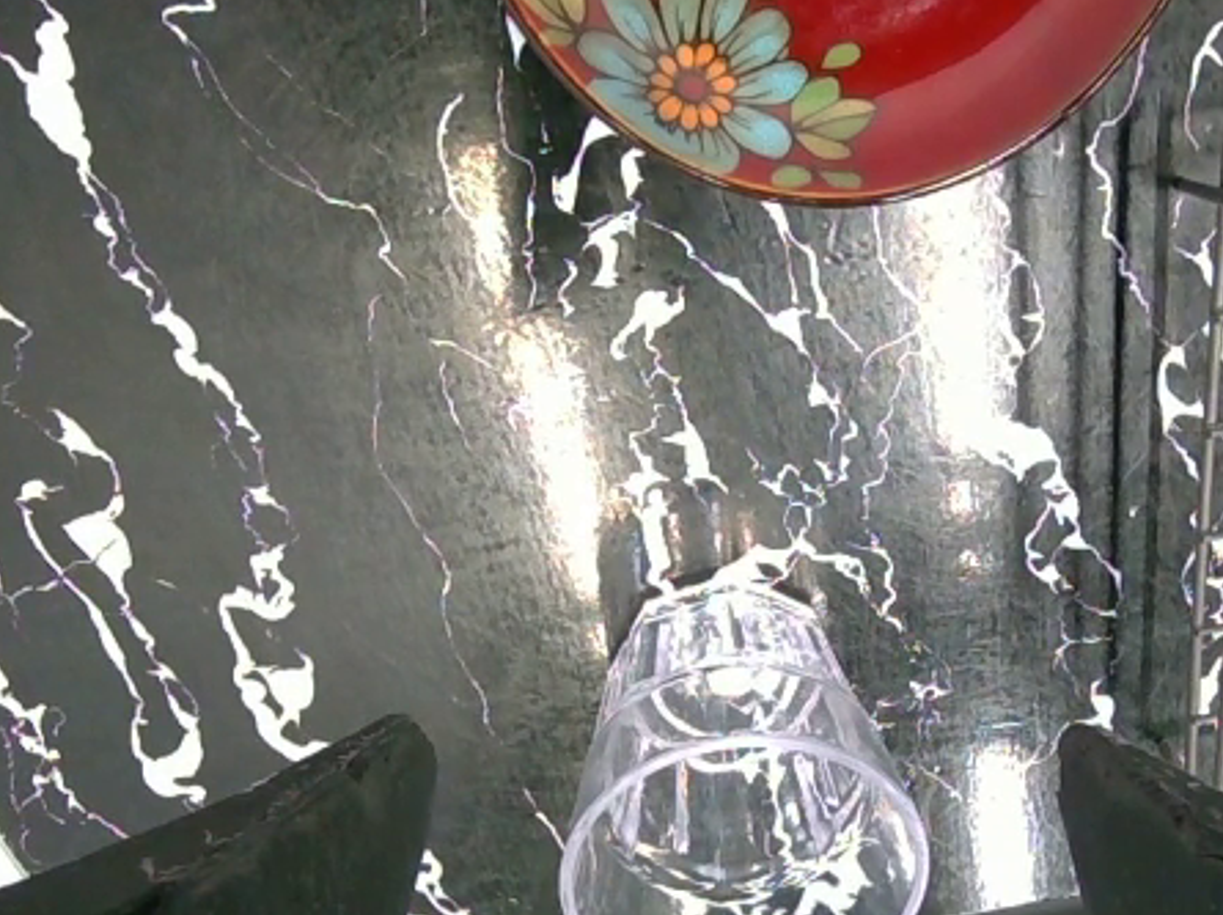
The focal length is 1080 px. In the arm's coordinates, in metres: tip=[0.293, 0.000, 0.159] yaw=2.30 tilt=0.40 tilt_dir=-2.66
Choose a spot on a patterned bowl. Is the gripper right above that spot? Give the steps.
Patterned bowl: at (831, 70)
Spot straight below the gripper: (701, 416)
Gap right in the image ≈ 0.029 m
Gap up in the image ≈ 0.082 m
Image right, in the arm's axes = (cos(yaw), sin(yaw)) = (cos(2.30), sin(2.30)) = (-0.666, 0.746)
Image up, in the arm's axes = (-sin(yaw), cos(yaw)) = (-0.746, -0.666)
Move = gap right × image right + gap up × image up = 0.029 × (-0.666, 0.746) + 0.082 × (-0.746, -0.666) = (-0.080, -0.033) m
New position = tip + move = (0.293, 0.000) + (-0.080, -0.033) = (0.213, -0.033) m
Length of the move = √((-0.080)² + (-0.033)²) = 0.087 m
Lined up (within 0.02 m)? 0.087 ≥ 0.02, so no
